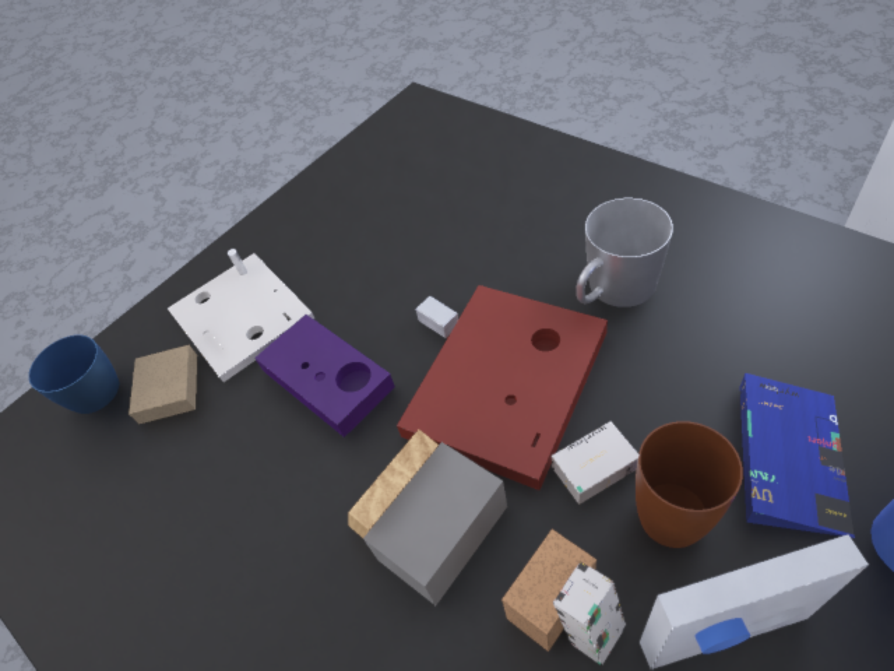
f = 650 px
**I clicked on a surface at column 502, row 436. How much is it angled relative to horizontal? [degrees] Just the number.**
0

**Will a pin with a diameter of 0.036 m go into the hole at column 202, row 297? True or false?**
False.

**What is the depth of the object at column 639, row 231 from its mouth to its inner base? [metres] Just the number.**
0.091

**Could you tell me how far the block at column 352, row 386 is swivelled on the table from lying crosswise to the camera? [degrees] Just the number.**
42

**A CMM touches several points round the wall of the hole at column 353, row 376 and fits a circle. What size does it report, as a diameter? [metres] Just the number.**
0.042

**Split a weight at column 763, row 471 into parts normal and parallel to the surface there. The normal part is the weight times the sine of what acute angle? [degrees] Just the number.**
74

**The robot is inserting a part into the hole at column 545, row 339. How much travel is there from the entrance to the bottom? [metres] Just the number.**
0.022

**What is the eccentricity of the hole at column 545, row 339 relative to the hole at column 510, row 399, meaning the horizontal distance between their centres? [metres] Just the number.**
0.090

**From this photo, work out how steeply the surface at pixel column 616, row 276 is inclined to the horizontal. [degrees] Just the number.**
86

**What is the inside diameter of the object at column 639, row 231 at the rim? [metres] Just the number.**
0.095

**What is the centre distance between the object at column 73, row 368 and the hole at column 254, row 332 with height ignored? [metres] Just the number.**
0.219

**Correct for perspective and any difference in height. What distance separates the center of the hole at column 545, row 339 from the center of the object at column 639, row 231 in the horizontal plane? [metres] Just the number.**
0.145

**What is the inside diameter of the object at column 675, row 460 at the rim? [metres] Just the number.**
0.080

